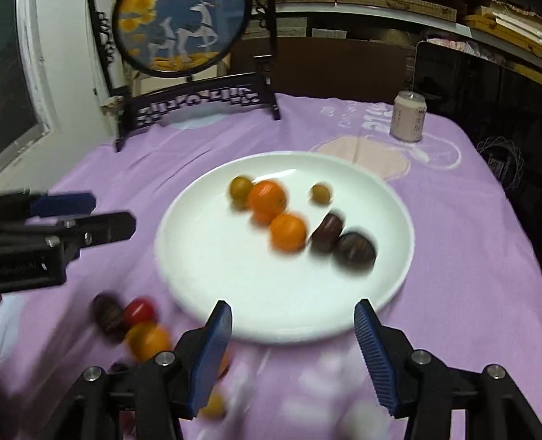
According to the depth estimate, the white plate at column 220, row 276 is 9.8 inches from the camera.
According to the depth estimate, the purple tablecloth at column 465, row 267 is 8.9 inches from the camera.
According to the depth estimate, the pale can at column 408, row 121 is 16.8 inches from the camera.
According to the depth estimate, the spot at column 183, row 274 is 9.4 inches from the camera.
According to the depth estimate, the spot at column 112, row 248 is 11.6 inches from the camera.
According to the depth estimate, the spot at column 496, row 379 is 1.9 inches from the camera.
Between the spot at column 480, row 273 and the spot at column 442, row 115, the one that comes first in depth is the spot at column 480, row 273.
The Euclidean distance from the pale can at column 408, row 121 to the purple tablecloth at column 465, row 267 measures 12.3 inches.
